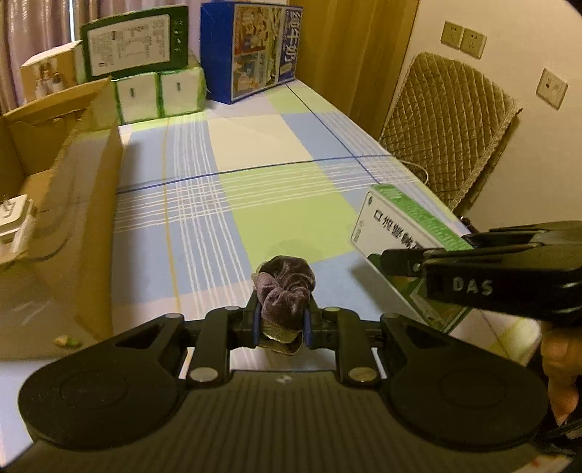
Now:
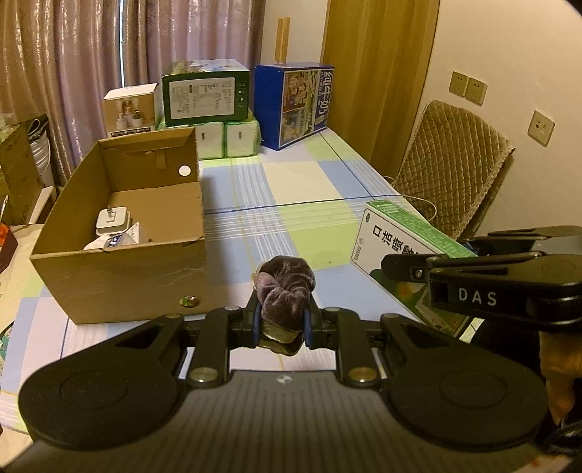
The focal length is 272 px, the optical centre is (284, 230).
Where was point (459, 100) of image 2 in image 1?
[453, 53]
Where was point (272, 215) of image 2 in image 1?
[210, 187]
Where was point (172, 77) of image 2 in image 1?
[92, 24]
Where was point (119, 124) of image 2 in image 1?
[38, 92]
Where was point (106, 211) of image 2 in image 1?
[5, 203]
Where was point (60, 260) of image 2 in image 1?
out of view
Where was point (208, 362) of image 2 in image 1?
on the gripper
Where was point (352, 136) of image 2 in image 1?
[327, 91]
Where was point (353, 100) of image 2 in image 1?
[327, 48]
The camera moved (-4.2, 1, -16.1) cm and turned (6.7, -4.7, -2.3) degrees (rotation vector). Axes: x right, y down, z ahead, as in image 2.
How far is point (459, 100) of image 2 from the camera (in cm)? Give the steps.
Match in image 1: (453, 53)
Lens distortion: too large to triangulate
Estimated depth: about 79.9 cm
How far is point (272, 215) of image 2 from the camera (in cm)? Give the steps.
Match in image 1: (210, 187)
Lens distortion: small
Without the rotation = (210, 187) rotated by (-6.7, 4.7, 2.3) degrees = (235, 217)
Shift in x = 235 - 272 = -37 px
Pixels from centre = 235 - 284 = -49 px
Depth = (focal length * move right - pixels from centre * move ahead) / shift = (272 * (-4.2) - (-49) * (-16.1)) / (-37) = (-1142.4 - 788.9) / (-37) = -1931.3 / (-37) = 52.2 cm
